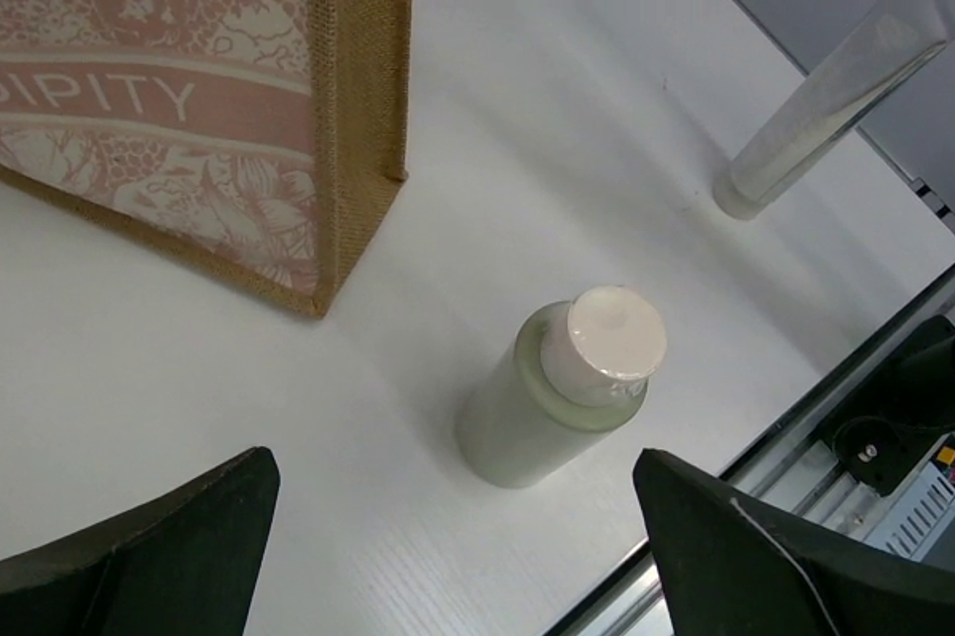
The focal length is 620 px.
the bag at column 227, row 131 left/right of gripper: Left
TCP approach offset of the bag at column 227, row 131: 204mm
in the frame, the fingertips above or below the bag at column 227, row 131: Below
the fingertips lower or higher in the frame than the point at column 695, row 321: Lower
